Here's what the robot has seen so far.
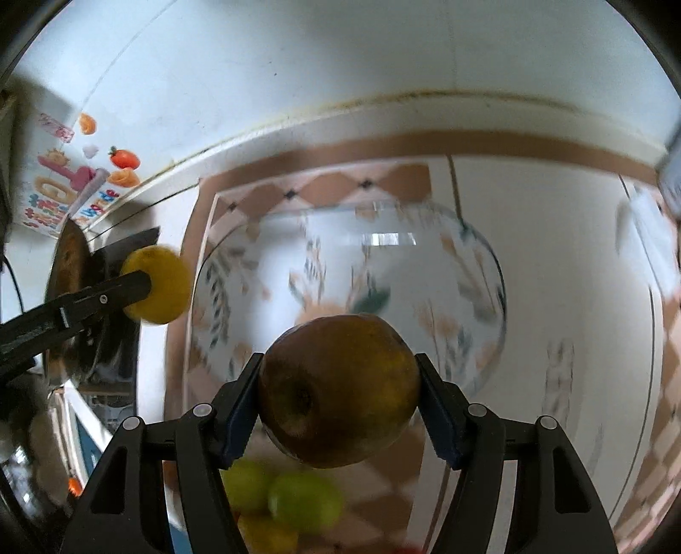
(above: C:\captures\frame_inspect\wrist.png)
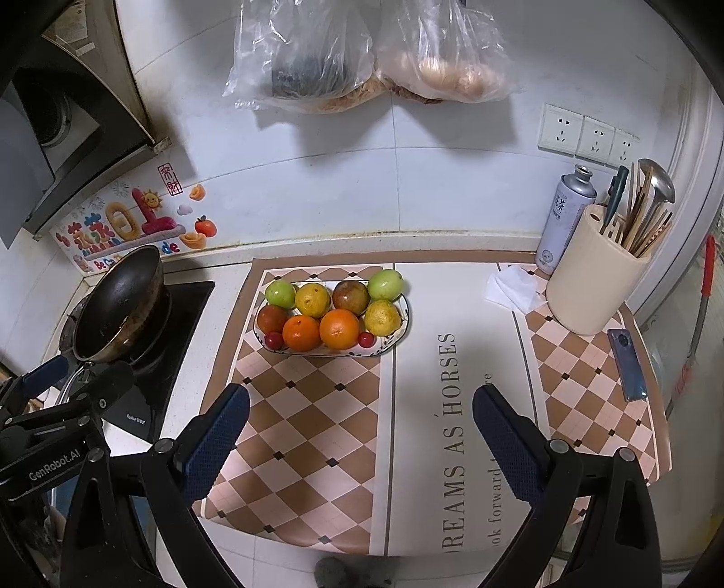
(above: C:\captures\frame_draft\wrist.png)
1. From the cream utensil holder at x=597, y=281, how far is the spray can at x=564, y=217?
14.8 cm
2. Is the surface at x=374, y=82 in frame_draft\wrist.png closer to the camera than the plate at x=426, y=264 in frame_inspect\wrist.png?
no
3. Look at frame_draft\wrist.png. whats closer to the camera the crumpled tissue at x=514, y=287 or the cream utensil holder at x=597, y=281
the cream utensil holder
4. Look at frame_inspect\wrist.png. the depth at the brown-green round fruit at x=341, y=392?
7.6 cm
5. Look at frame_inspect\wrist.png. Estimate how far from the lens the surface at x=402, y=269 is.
20.2 cm
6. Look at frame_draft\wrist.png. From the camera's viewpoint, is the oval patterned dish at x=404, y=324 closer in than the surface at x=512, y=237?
yes
